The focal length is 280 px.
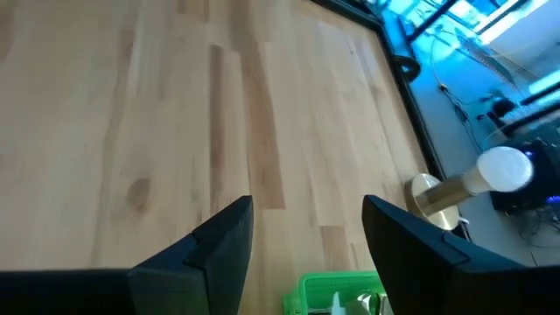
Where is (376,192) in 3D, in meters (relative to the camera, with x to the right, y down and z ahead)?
(0.136, 0.052, 0.425)

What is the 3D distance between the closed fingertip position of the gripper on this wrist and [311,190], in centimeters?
25.7

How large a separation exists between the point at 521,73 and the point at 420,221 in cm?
539.8

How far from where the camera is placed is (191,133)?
31.3 cm

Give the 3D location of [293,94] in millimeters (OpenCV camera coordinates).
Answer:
(12, -95, 430)

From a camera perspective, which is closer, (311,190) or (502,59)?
(311,190)

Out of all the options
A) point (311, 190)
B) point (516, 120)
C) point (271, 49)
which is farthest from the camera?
point (516, 120)

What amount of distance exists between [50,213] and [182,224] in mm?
100

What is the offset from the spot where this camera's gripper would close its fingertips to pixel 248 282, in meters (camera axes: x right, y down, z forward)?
(-0.046, 0.102, 0.164)

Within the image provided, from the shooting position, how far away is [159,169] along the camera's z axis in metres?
0.277

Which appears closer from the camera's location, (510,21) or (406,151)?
(406,151)

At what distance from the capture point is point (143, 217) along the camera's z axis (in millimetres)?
251

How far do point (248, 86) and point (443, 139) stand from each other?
8.565ft

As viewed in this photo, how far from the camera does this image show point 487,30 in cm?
446.7

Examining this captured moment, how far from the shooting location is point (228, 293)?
75 millimetres

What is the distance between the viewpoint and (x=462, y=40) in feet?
13.313

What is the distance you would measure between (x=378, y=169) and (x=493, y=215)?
8.455ft

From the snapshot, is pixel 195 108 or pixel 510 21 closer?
pixel 195 108

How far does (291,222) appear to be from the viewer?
12.87 inches

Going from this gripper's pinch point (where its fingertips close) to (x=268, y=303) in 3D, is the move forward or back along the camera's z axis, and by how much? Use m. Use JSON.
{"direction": "forward", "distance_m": 0.164}

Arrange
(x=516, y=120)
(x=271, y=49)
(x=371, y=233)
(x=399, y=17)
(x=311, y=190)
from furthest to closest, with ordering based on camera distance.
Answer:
(x=399, y=17), (x=516, y=120), (x=271, y=49), (x=311, y=190), (x=371, y=233)

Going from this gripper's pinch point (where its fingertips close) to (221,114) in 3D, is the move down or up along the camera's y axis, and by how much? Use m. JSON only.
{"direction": "up", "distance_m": 0.071}

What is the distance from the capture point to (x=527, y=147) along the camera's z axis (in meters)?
2.492

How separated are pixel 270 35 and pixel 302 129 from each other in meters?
0.180

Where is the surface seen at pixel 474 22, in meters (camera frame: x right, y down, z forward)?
(2.885, -2.069, 4.294)

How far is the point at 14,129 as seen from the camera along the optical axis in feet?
0.757

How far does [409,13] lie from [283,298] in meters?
3.950
